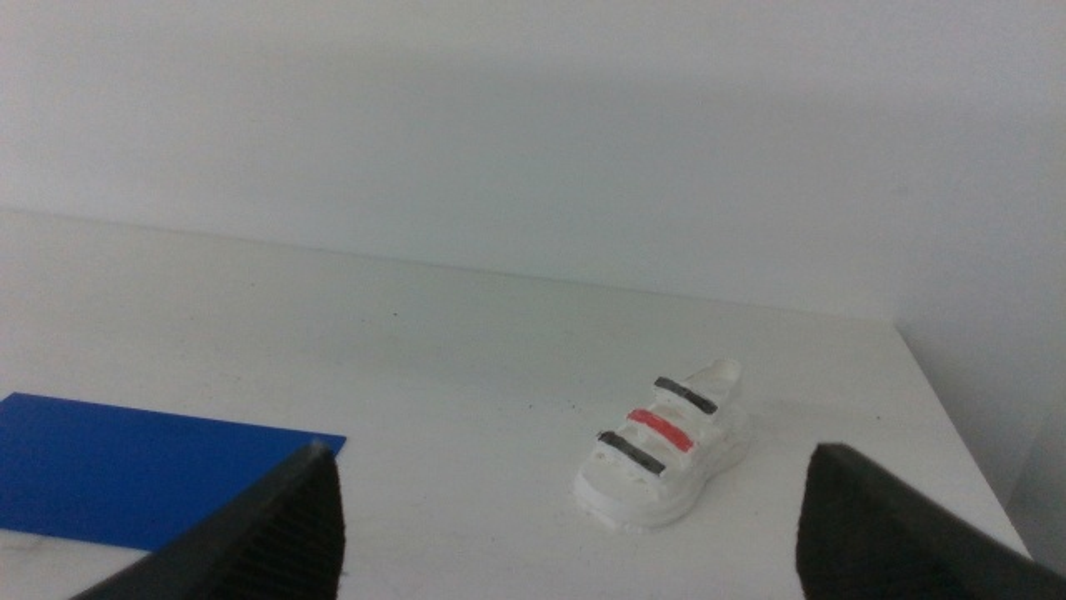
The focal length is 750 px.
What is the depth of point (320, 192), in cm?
66.0
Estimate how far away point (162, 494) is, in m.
0.38
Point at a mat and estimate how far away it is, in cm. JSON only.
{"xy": [150, 470], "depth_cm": 39.2}
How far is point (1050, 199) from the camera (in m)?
0.58
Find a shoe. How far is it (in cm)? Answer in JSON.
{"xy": [662, 450], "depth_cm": 37.4}
